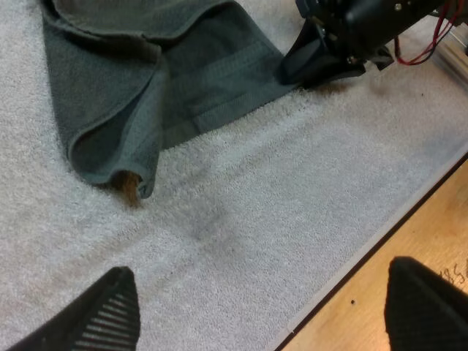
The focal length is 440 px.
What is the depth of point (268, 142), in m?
0.442
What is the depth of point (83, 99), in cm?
40.4
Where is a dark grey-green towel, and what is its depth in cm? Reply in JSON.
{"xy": [148, 74], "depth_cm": 43.2}
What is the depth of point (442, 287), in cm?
8.2
